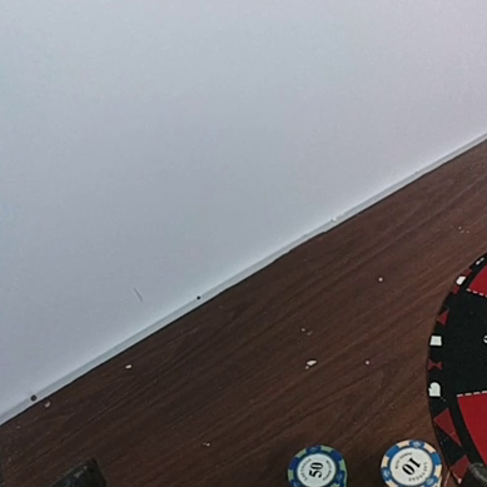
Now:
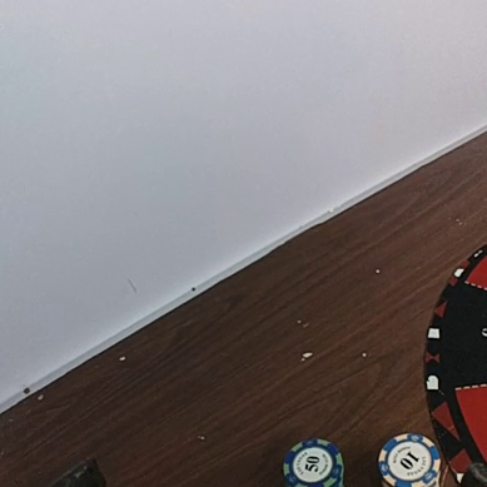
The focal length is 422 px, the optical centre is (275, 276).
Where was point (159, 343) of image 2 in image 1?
[165, 351]
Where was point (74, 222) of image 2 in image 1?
[80, 232]
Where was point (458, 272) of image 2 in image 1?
[460, 280]
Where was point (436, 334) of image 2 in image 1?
[438, 342]
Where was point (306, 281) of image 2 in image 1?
[309, 289]
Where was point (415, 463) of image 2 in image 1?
[416, 469]
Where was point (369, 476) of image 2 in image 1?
[372, 481]
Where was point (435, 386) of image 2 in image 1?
[437, 393]
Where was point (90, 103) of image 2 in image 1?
[96, 114]
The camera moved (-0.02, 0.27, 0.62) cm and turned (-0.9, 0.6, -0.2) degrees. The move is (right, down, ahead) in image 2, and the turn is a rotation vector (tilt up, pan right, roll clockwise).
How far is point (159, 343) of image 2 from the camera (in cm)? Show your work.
Match in image 1: (165, 351)
Lens distortion: small
With the camera's turn undone = (165, 351) rotated by (0.9, -0.6, 0.2) degrees = (160, 344)
Parallax in x = 160 - 159 = 1 px, too small to triangulate
Depth by eye: about 46.5 cm
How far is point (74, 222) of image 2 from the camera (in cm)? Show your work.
Match in image 1: (80, 232)
Lens distortion: too large to triangulate
Depth by eye: about 43.6 cm
